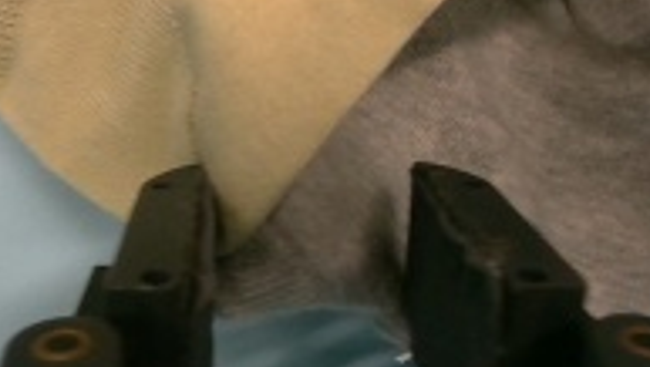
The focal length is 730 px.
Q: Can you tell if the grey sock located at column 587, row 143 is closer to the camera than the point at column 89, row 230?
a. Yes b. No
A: a
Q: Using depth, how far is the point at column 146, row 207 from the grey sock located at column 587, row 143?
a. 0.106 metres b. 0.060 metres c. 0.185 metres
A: b
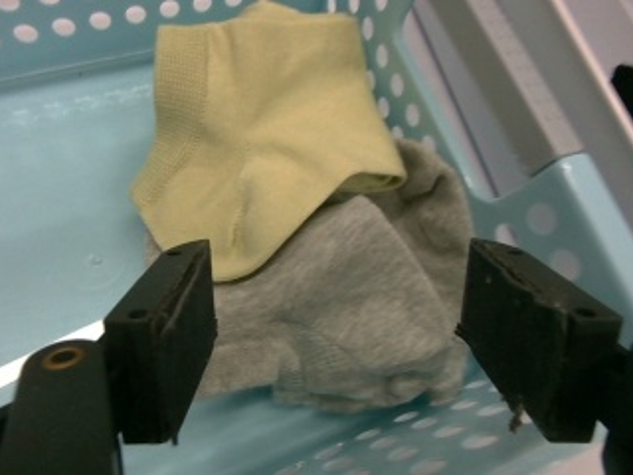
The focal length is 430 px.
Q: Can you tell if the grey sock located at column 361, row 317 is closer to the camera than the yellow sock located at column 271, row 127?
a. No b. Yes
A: b
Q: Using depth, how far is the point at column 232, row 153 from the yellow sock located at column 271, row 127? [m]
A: 0.018 metres.
